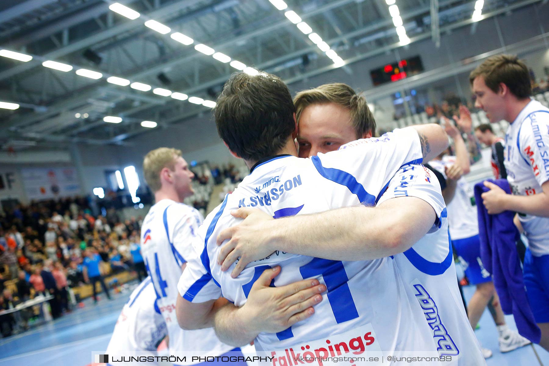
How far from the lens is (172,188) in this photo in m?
3.37

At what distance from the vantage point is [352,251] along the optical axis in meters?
1.01

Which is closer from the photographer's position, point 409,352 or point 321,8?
point 409,352

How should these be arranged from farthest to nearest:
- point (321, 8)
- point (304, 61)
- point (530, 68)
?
point (304, 61) > point (321, 8) > point (530, 68)

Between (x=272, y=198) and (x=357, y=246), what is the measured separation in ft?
1.15

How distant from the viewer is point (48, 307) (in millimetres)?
11555

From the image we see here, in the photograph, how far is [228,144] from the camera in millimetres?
1384

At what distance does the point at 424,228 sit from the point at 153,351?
2524mm

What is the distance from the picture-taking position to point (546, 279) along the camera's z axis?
2.19 meters

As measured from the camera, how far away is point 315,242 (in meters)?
1.05

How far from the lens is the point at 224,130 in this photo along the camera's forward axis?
1.36 m

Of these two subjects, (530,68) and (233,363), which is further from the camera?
(530,68)

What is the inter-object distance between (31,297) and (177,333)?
11409 millimetres

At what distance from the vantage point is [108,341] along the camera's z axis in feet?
22.1

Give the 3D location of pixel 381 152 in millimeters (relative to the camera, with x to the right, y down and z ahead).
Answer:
(325, -92, 1179)

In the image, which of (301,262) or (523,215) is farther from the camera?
(523,215)

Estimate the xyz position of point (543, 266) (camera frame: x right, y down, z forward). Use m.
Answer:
(1.53, 0.48, 2.20)

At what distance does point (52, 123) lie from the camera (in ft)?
50.7

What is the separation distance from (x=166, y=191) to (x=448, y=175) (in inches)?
88.8

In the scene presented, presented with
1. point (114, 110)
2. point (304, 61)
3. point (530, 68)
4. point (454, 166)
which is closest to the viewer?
point (454, 166)

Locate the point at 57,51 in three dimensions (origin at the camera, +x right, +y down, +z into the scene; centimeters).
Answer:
(-602, -364, 1071)

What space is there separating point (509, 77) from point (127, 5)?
9.60m

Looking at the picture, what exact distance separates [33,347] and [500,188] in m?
8.52
